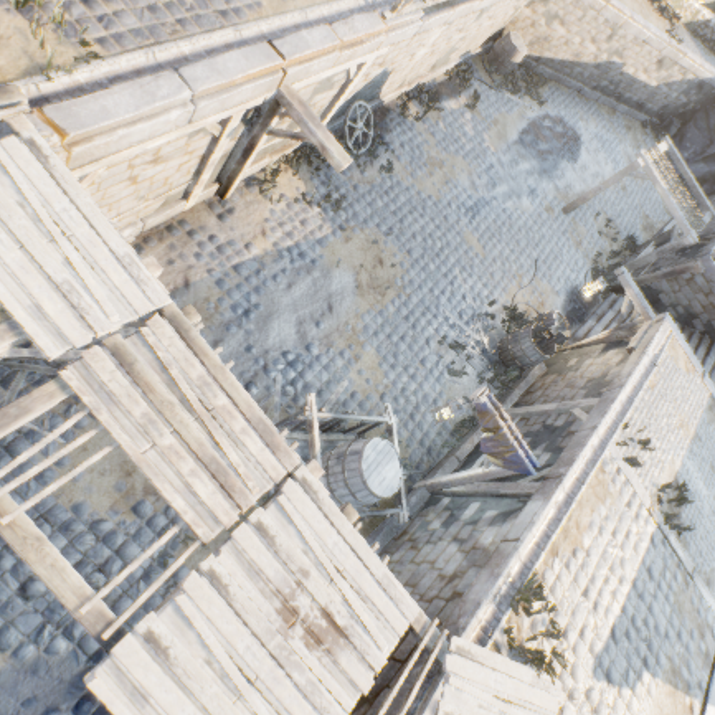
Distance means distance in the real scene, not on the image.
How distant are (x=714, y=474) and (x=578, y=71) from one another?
17103mm

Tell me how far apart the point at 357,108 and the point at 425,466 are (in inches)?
329

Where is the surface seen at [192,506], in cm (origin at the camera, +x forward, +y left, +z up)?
(501, 147, -133)

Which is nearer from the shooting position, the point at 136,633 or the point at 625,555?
the point at 136,633

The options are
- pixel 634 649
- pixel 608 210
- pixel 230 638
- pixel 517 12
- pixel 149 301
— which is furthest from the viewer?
pixel 608 210

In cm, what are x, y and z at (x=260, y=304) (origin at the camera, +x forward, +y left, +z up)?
(1014, 178, 102)

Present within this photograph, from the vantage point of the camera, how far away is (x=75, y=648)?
721 centimetres

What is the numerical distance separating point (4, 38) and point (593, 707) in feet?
34.7

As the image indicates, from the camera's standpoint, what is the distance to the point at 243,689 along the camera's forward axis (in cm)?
471

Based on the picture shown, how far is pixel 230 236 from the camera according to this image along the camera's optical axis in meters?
10.3

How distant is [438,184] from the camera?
14.2m

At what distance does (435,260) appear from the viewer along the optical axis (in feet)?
43.1

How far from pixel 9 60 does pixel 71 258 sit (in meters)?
2.44

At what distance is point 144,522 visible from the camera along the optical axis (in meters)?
8.03

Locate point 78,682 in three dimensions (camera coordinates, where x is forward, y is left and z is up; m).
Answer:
(7.12, 3.43, -4.03)

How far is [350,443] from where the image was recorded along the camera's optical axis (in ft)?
27.4

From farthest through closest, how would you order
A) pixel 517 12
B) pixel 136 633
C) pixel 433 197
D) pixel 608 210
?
pixel 608 210
pixel 517 12
pixel 433 197
pixel 136 633

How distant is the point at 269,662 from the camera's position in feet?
16.1

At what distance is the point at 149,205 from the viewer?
8877 millimetres

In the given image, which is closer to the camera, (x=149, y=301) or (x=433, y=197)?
(x=149, y=301)

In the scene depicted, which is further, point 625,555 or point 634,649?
point 625,555

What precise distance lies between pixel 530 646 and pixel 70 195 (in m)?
7.39

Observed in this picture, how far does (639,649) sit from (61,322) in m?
8.79
